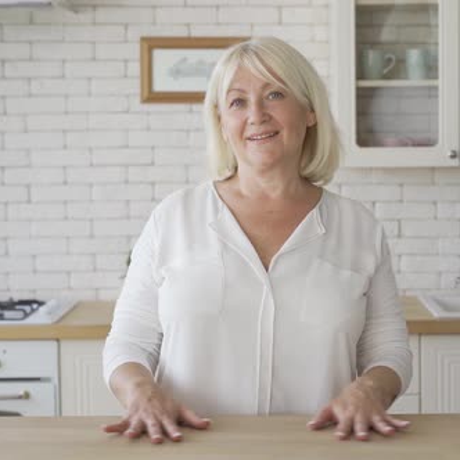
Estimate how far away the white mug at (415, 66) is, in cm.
354.1
